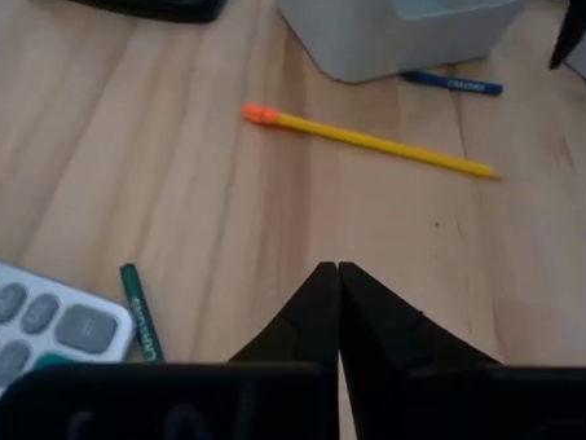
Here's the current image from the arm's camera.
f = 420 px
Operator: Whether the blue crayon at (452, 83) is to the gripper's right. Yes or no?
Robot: yes
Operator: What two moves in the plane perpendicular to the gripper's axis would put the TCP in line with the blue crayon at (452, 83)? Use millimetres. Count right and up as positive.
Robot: 108, 39
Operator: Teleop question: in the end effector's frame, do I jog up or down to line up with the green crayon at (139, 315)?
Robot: down
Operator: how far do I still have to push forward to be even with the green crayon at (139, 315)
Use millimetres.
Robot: 75
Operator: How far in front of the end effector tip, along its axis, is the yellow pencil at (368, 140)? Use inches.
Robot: 7.5
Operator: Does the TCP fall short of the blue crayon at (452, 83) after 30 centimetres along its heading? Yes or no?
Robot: no
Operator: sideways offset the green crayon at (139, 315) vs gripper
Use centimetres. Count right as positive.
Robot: -9.0
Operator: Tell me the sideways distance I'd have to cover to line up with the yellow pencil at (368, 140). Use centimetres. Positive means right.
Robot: 3.2
